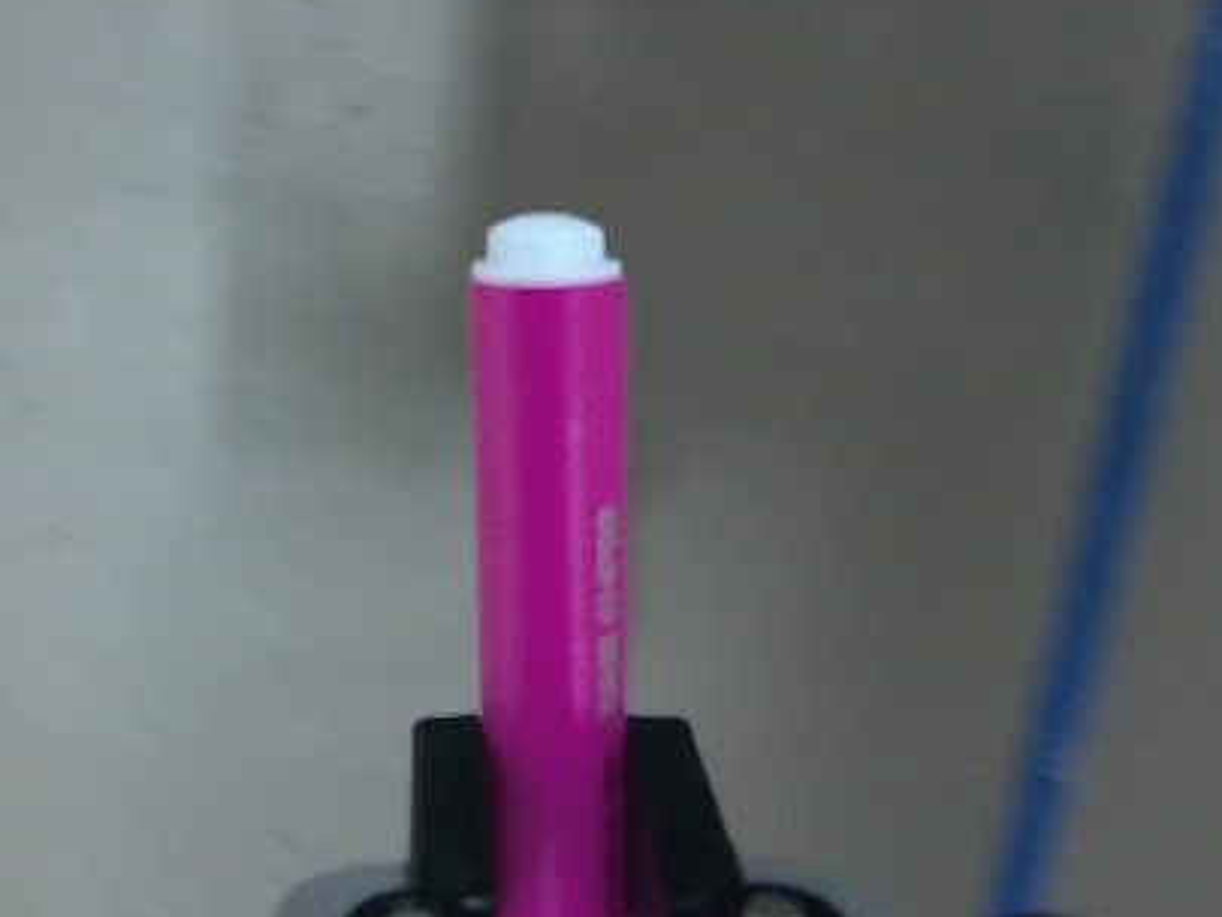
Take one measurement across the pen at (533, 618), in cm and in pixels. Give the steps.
Real span ≈ 1.5 cm
Edge pixels: (481, 618), (623, 618)
Span in pixels = 623 − 481 = 142 px
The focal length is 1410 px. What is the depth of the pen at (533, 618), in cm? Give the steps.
Distance = focal length × real span ÷ span in pixels = 1410 × 1.5 ÷ 142 = 14.9 cm
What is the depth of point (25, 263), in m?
0.22
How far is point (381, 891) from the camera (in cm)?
11.6
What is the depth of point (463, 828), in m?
0.13
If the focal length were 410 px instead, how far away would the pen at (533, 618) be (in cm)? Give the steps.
Distance = focal length × real span ÷ span in pixels = 410 × 1.5 ÷ 142 = 4.3 cm
